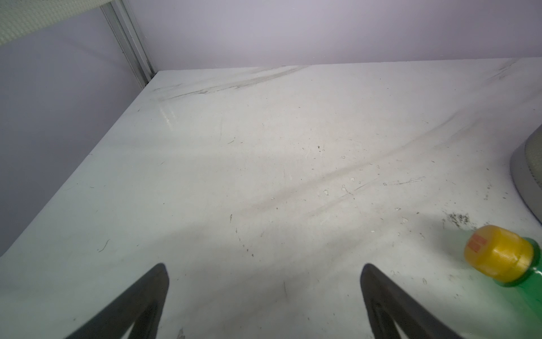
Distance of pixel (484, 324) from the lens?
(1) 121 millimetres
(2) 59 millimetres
1
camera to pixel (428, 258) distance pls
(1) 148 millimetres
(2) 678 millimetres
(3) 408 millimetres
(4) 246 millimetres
1
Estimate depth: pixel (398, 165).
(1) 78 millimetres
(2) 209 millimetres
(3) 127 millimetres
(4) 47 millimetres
2
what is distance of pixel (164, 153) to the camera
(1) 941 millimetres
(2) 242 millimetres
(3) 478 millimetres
2
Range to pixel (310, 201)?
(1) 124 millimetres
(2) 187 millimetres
2
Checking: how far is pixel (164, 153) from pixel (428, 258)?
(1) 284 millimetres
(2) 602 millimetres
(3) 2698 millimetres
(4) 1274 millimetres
1
